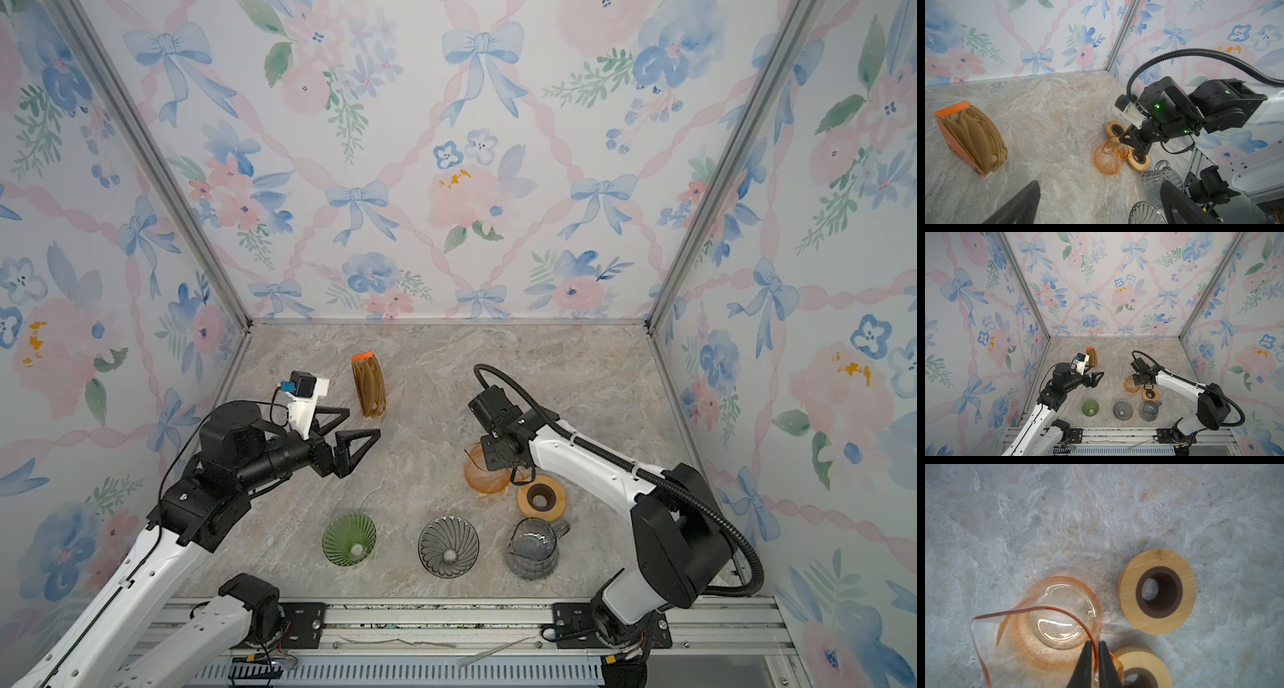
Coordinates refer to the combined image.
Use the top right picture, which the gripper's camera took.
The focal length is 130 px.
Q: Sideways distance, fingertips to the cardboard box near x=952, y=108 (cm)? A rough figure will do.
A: 30 to the left
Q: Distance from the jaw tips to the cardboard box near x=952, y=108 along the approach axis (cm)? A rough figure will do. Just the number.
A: 17
